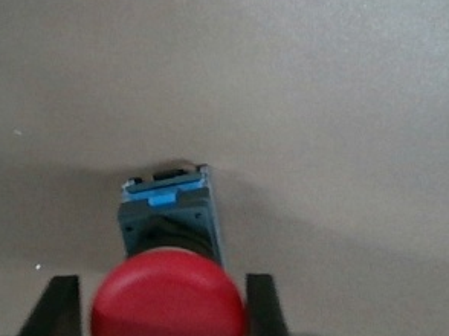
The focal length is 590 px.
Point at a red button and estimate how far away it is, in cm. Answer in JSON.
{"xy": [167, 318], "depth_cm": 13.9}
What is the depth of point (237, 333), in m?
0.140
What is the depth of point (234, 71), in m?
0.207
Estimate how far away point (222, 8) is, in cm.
20.3
